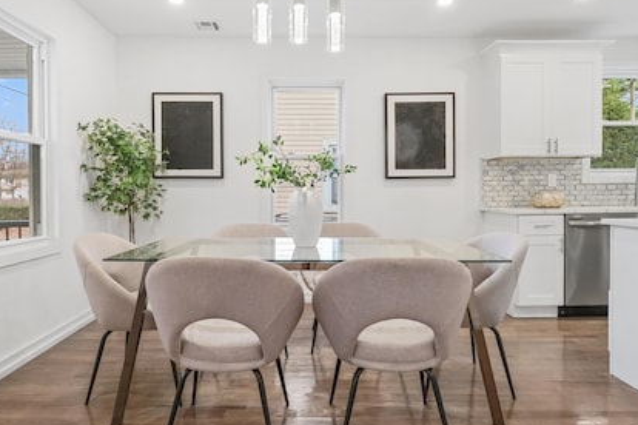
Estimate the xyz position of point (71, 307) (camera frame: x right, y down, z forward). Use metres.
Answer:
(-1.86, 0.71, 3.89)

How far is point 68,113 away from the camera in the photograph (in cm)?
387

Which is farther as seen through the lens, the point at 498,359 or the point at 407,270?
the point at 498,359

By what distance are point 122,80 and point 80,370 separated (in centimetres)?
279

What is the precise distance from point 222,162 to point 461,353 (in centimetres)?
270

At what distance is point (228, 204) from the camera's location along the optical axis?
4.89 metres

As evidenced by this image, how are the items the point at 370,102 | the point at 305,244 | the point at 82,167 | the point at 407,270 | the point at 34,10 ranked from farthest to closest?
the point at 370,102, the point at 82,167, the point at 34,10, the point at 305,244, the point at 407,270

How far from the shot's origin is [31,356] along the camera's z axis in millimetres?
3268

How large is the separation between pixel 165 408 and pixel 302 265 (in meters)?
1.06

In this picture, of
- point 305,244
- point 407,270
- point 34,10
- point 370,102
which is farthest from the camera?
point 370,102

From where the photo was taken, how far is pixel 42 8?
3.45 meters

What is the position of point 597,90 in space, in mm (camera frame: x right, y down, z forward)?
(2441, -1078, 4612)

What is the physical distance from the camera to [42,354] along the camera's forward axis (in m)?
3.38

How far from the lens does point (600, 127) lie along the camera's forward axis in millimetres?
4636

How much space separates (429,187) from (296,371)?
248 cm

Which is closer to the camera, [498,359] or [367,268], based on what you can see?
[367,268]

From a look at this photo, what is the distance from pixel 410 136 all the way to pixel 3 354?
3.62 metres

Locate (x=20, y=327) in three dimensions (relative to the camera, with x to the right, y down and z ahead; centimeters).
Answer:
(-184, 71, 319)

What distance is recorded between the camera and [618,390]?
2.84 metres

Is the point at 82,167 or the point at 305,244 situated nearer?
the point at 305,244

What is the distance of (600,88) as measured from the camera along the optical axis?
4613 millimetres

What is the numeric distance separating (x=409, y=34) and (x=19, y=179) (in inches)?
135

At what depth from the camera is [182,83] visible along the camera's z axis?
482 cm
